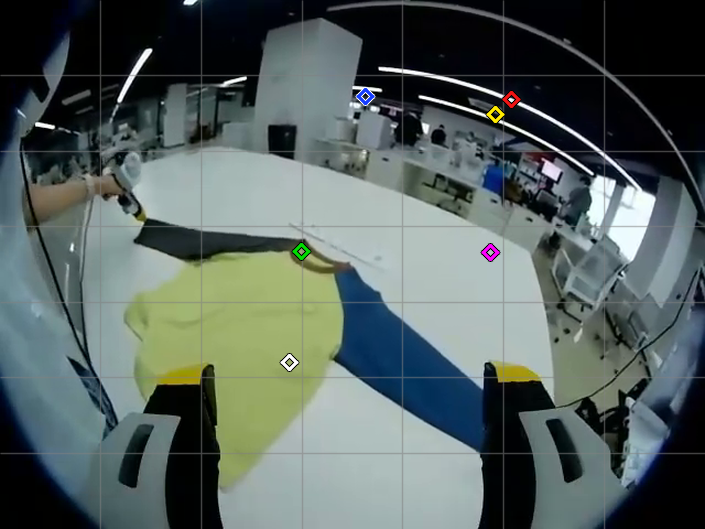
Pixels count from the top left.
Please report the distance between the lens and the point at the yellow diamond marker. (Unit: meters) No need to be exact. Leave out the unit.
4.3
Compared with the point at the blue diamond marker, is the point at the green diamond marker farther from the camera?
no
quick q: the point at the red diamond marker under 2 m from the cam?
no
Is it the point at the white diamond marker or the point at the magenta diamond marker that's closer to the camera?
point at the white diamond marker
